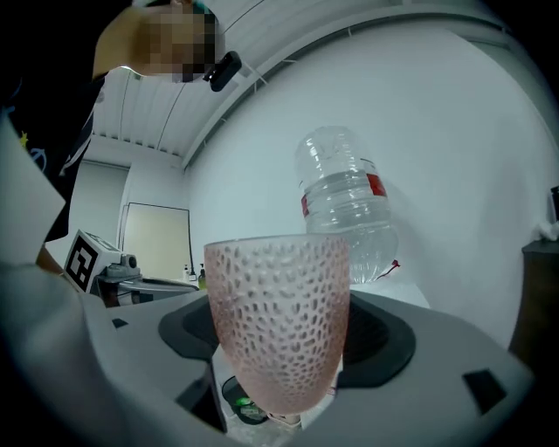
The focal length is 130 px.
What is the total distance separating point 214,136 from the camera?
5.410 ft

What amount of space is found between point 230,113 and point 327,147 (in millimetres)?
1929

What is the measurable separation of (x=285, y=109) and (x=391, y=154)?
34.35 inches

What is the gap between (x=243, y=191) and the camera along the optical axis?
1.010 meters

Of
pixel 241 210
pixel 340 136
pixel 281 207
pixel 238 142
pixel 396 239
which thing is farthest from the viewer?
pixel 238 142

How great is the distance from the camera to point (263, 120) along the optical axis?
100.6 centimetres

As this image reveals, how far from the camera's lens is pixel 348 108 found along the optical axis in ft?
1.889

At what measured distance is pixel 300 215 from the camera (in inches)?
27.27

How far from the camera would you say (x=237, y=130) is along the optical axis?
1.258m

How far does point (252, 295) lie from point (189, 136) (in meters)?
2.682

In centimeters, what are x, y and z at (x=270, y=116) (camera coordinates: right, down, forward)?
(-8.8, -91.8, 96.2)

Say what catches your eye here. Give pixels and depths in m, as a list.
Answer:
- bottle (345, 209): 0.273 m
- cup (280, 321): 0.046 m

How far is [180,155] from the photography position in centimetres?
204.5

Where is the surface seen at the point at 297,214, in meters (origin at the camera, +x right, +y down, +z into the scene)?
(0.091, -0.044, 0.705)

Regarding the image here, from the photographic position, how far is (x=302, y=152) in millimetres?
376

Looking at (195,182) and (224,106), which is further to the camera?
(195,182)

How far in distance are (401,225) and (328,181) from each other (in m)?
0.387

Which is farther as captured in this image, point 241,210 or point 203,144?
point 203,144
